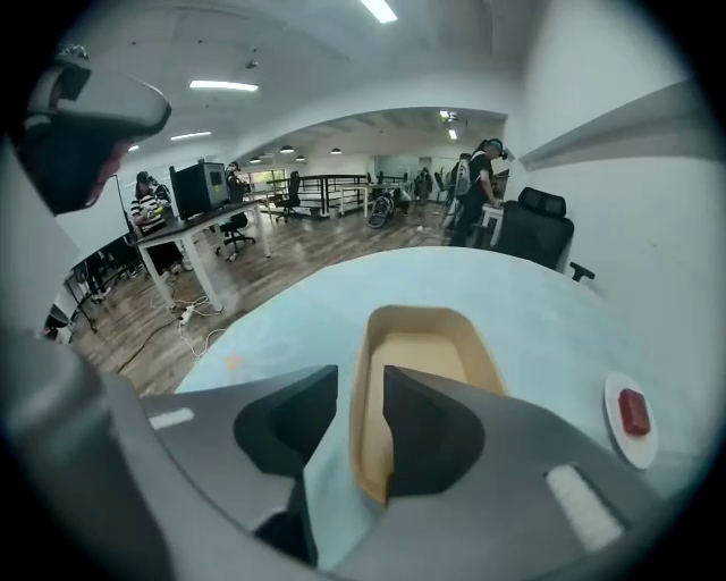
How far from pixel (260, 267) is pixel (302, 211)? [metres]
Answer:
2.55 meters
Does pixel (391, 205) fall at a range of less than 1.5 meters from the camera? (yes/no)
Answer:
No
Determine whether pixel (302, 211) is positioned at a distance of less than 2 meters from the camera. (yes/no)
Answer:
No
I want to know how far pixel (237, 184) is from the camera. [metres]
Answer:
1.99 meters
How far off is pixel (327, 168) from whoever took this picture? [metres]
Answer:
5.16 meters
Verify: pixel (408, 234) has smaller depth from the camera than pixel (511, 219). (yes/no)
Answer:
No
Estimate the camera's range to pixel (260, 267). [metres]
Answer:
1.96 meters
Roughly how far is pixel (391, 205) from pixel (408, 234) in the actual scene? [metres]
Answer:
0.92 meters
